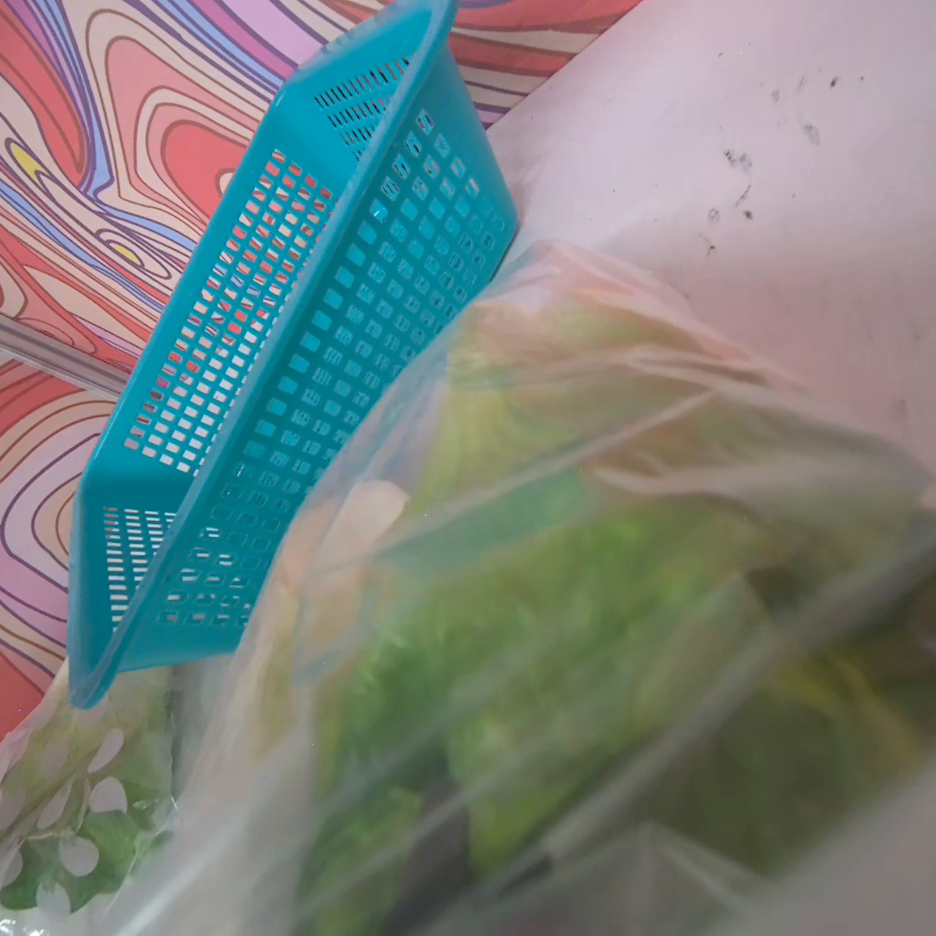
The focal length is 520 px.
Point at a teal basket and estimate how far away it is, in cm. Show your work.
Position in the image: (360, 232)
Opposite edges: (133, 668), (452, 55)
Apparent size = sqrt((452 - 133)^2 + (668 - 55)^2) = 691 px
True size: about 30.3 cm
Depth = focal length * true size / apparent size = 520 * 30.3 / 691 = 22.8 cm
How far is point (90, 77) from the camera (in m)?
0.423
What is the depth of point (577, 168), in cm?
30.1
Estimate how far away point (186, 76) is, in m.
0.414
